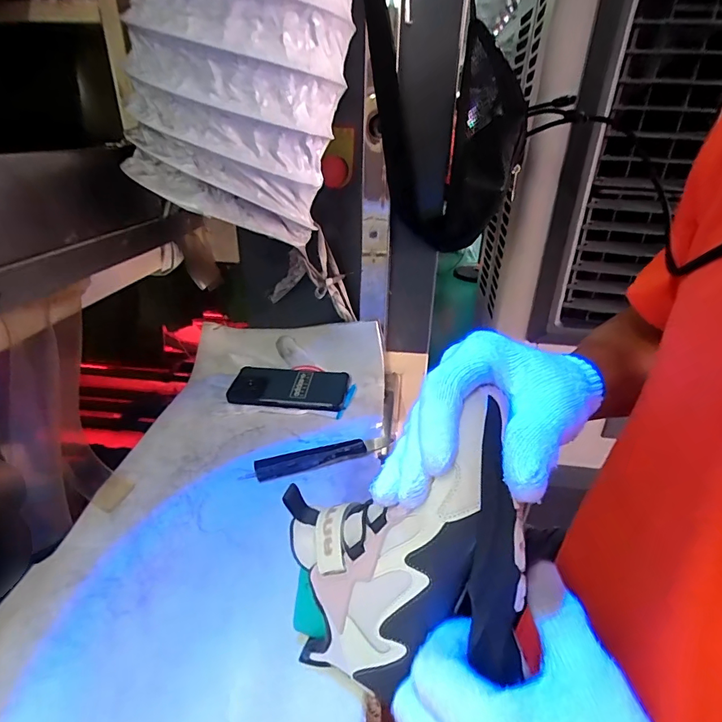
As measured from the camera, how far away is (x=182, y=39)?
1.191ft

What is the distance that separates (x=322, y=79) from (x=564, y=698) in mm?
496

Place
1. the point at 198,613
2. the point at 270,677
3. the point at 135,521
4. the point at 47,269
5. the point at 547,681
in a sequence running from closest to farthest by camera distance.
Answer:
the point at 547,681 → the point at 270,677 → the point at 198,613 → the point at 47,269 → the point at 135,521

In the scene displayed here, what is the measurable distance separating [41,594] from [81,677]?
9.3 cm

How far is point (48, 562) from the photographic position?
1.288 feet

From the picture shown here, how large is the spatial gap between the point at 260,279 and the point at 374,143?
0.275 m

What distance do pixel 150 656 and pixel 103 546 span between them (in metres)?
0.125

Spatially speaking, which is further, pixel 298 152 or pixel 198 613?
pixel 298 152

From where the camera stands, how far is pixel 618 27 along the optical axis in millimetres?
560

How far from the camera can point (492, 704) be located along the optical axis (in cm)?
21.9

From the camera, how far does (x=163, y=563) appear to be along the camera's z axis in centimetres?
39.5

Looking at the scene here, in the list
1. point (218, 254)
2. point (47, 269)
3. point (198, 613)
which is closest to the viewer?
point (198, 613)

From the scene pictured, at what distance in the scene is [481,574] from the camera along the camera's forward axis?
0.251m

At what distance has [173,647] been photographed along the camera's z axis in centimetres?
33.4

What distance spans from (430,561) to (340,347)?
1.443ft

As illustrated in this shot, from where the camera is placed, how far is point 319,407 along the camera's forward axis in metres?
0.601

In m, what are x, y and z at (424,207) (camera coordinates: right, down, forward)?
(0.087, -0.210, 0.601)

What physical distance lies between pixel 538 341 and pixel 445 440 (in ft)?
1.945

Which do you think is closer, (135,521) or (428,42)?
(135,521)

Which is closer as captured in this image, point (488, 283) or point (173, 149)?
point (173, 149)

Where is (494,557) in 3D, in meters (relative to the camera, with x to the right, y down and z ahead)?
(0.075, 0.110, 0.247)

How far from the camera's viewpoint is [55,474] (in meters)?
0.483

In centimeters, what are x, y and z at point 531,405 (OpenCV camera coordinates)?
(9.9, 2.6, 25.5)
